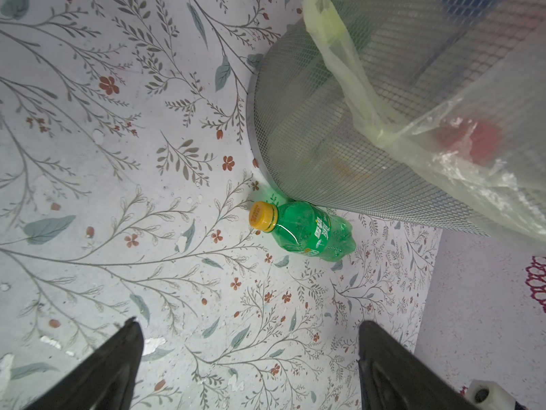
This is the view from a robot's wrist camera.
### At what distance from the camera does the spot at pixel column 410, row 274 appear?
The distance from the camera to the spot at pixel column 410, row 274 is 22 inches.

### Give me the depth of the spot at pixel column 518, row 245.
The photo places the spot at pixel column 518, row 245 at a depth of 6 inches.

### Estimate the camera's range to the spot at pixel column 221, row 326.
In camera coordinates, the spot at pixel column 221, row 326 has a depth of 10 inches.

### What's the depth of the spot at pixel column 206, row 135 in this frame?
The camera is separated from the spot at pixel column 206, row 135 by 9 inches.

